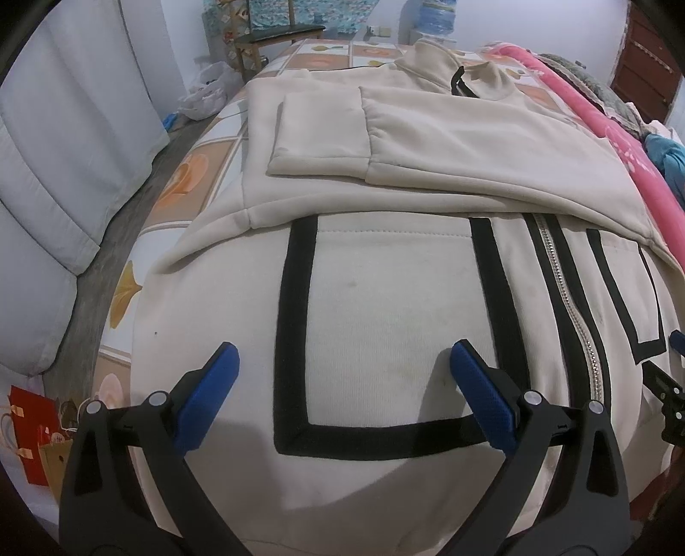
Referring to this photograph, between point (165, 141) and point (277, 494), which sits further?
point (165, 141)

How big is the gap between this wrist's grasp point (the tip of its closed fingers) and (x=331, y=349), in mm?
20

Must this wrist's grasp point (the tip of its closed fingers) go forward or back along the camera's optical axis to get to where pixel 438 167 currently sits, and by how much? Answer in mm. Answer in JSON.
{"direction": "forward", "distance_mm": 23}

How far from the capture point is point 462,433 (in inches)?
3.52

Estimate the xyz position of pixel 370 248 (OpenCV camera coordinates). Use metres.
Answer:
(0.014, -0.013, 0.136)

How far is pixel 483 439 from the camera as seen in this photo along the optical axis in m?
0.09

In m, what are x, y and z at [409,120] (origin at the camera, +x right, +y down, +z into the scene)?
(0.050, -0.117, 0.175)

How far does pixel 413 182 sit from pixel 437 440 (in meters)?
0.14

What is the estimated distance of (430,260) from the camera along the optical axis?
0.430 ft

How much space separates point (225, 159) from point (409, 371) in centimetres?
20.4

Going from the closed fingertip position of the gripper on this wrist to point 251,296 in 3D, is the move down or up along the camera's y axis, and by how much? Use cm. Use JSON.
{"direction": "up", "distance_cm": 2.3}

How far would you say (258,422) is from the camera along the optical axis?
95 millimetres

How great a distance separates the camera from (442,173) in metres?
0.15

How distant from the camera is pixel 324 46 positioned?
381mm

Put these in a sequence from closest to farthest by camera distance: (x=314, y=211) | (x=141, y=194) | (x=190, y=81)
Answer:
(x=314, y=211), (x=141, y=194), (x=190, y=81)

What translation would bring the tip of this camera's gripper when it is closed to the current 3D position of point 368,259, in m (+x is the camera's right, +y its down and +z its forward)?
(0.013, -0.041, 0.002)

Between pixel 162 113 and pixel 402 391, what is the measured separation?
76.77 inches

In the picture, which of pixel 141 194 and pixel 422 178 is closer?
pixel 422 178

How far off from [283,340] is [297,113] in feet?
0.56

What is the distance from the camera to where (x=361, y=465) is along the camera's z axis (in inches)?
3.39

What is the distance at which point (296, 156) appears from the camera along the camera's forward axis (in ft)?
0.51

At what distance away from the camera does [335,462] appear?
0.09 metres

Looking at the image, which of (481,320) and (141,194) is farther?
(141,194)

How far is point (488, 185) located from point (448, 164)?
0.03 m

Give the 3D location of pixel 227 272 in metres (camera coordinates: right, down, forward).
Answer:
(-0.062, 0.000, 0.131)

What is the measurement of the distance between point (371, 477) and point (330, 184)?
0.15 metres

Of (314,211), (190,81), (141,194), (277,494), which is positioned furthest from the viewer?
(190,81)
